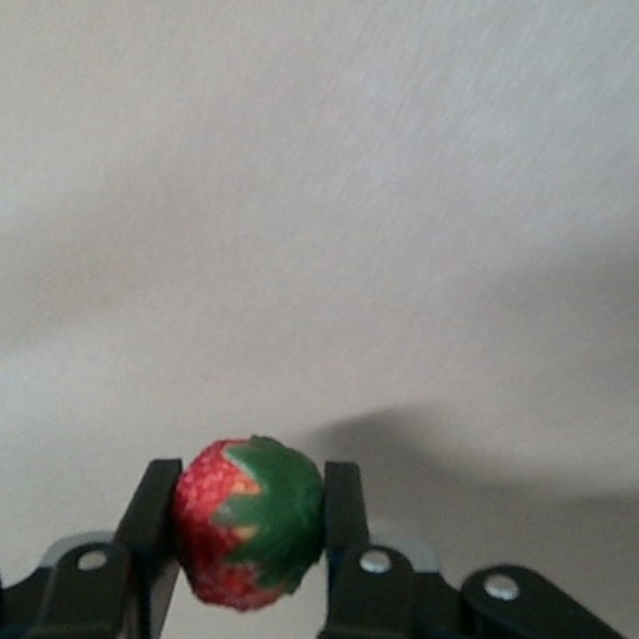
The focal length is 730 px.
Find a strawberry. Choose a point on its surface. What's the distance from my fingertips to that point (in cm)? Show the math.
Where the fingertips would meet: at (257, 505), depth ≈ 16.4 cm
Strawberry: at (248, 496), depth ≈ 12.9 cm
Forward = object depth − fingertip depth = 12.9 − 16.4 = -3.5 cm
Right of the fingertips ≈ 0.1 cm
Down from the fingertips ≈ -1.4 cm
Distance = √(forward² + right² + down²) = √((-3.5)² + 0.1² + (-1.4)²) = 3.8 cm
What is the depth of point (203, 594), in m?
0.132
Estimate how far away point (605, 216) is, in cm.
15.0
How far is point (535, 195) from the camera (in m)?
0.157
